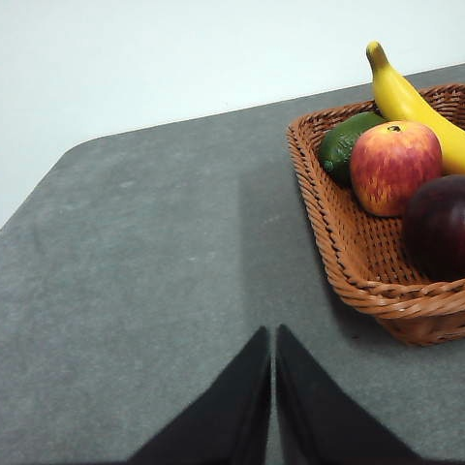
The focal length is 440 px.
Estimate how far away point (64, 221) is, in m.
0.475
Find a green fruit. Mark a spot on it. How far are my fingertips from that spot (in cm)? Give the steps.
Where the fingertips would meet: at (277, 338), depth ≈ 12.3 cm
Green fruit: at (338, 140), depth ≈ 38.3 cm
Ahead = object depth - fingertip depth = 38.3 - 12.3 = 26.0 cm
Right of the fingertips ≈ 5.5 cm
Down from the fingertips ≈ -11.0 cm
Total distance = √(ahead² + right² + down²) = √(26.0² + 5.5² + (-11.0)²) = 28.8 cm
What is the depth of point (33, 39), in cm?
62.5
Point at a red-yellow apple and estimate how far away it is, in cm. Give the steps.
Location: (396, 157)
Edges: (395, 121), (395, 215)
Span in pixels = 215 - 121 = 94 px
Physical span ≈ 7.1 cm
Depth = focal length × physical span / span in pixels = 440 × 7.1 / 94 = 33.2 cm
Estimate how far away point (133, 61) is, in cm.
65.5
